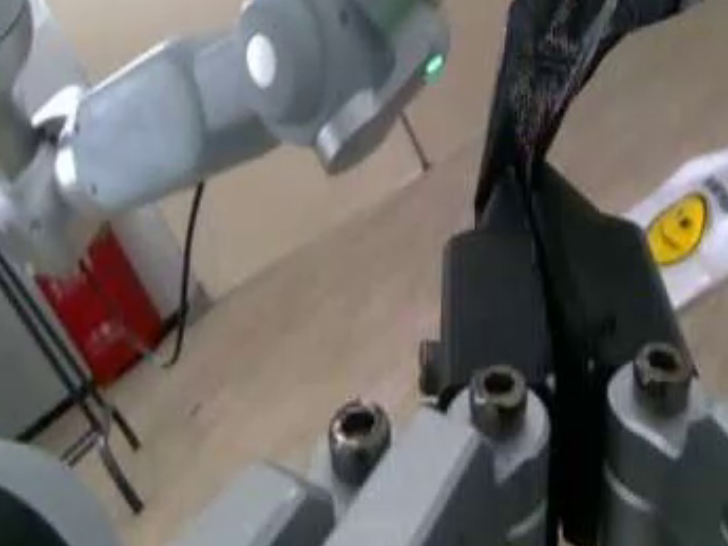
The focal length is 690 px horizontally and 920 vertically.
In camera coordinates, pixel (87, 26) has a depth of 8.4 feet.
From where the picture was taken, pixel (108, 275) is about 10.6 feet away.
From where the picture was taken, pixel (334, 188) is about 8.3 feet away.
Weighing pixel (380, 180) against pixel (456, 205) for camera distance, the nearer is pixel (456, 205).
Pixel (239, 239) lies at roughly 9.0 feet from the camera.
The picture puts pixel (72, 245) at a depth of 2.0 feet.
